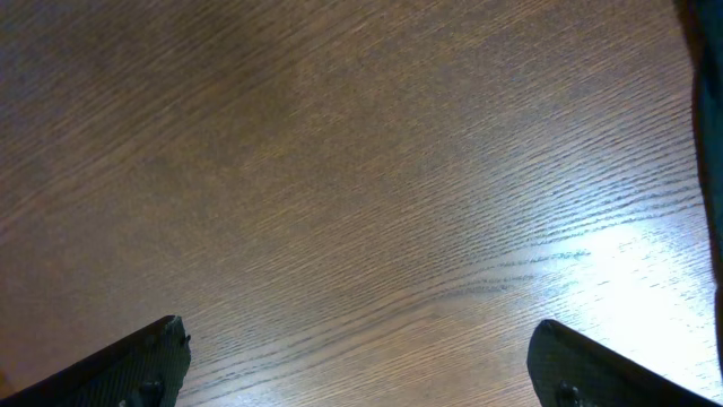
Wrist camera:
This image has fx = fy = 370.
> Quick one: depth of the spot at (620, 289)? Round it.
The spot at (620, 289) sits about 22cm away.
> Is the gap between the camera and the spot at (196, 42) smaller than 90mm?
no
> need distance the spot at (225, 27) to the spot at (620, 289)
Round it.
That's roughly 27cm.
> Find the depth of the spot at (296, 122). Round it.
20cm or so.
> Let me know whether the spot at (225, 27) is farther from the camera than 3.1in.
yes
